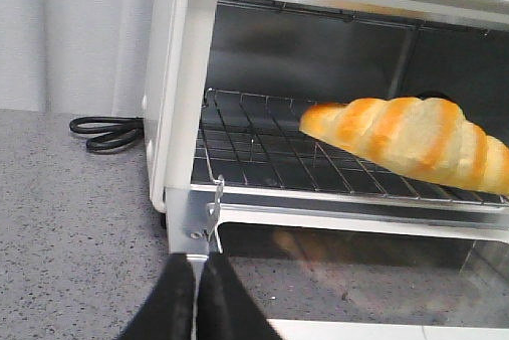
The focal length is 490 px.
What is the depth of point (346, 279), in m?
0.348
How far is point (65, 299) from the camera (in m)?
0.297
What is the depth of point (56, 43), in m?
0.579
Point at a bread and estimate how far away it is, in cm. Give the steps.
Pixel: (423, 140)
Edges: (406, 176), (421, 100)
Apparent size = √((421 - 406)² + (176 - 100)²) = 77 px
True size ≈ 5.6 cm
Distance from the camera = focal length · true size / apparent size = 490 · 5.6 / 77 = 35.6 cm
